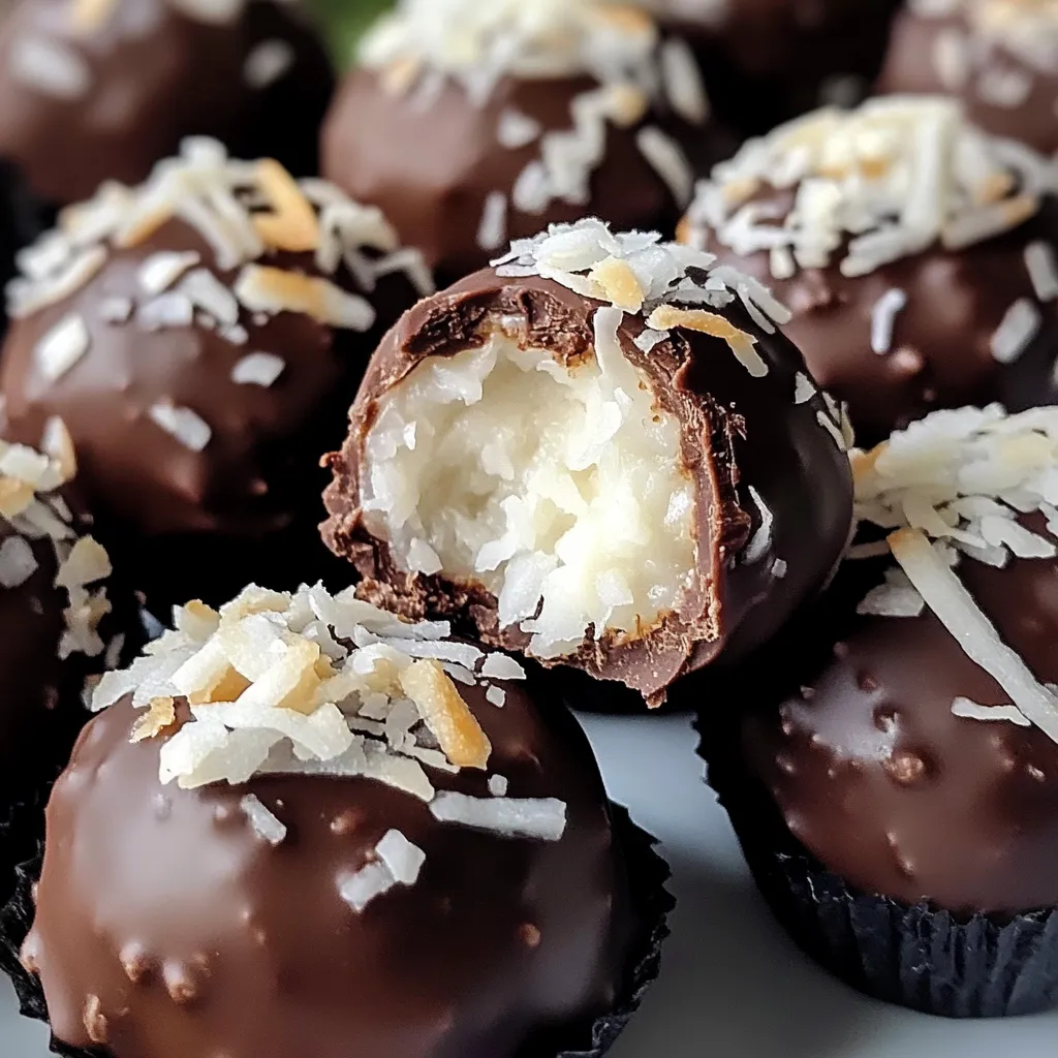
the coconut truffle located at (595, 461) camera depth: 13 cm
the spot at pixel (644, 802) camera distance: 16 cm
measured depth of the spot at pixel (56, 569): 15 cm
depth of the spot at pixel (921, 650): 13 cm
the spot at pixel (911, 775) depth value: 13 cm
